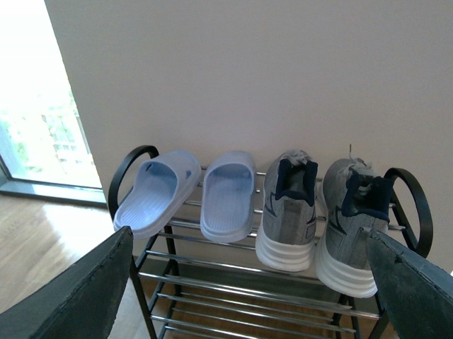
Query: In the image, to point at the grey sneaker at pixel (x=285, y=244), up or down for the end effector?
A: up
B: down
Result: B: down
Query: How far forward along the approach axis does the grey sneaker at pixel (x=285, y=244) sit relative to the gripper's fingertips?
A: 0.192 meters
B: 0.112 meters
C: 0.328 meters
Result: A: 0.192 meters
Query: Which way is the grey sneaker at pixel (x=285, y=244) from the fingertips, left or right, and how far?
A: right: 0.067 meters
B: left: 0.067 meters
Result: A: right: 0.067 meters
